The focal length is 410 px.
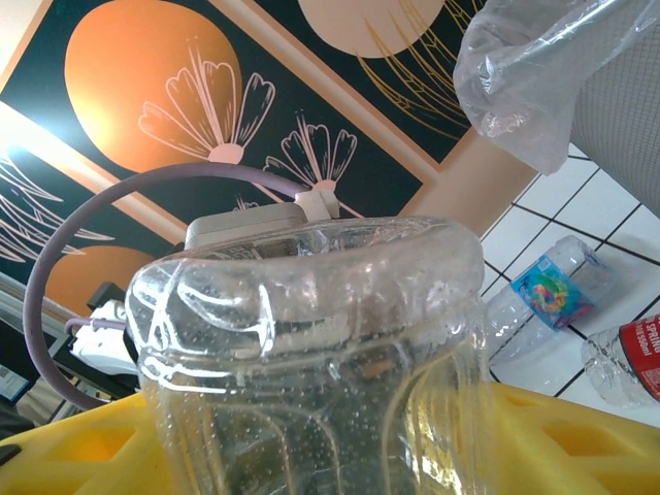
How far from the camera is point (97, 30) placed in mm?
590

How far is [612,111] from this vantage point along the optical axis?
258 mm

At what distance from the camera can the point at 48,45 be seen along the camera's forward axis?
590mm

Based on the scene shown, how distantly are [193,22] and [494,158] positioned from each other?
0.535 meters

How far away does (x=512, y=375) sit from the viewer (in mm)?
461

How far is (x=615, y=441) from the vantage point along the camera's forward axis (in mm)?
65

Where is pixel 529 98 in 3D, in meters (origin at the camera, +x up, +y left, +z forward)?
(0.099, -0.129, 0.261)

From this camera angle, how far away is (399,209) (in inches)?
28.55

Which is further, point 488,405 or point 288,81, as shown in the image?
point 288,81

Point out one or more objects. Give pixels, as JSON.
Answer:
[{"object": "clear bottle", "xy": [309, 309]}]

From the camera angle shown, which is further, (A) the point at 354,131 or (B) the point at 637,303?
(A) the point at 354,131

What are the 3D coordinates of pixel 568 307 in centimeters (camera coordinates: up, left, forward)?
(-5.6, -24.0, 40.6)

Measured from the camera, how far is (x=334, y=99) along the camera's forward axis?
65.8 centimetres

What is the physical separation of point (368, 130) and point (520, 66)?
446mm

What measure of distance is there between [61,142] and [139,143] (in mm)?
119

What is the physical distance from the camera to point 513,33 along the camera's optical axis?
351 millimetres

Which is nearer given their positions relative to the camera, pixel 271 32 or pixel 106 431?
pixel 106 431

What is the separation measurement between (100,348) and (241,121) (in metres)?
0.414
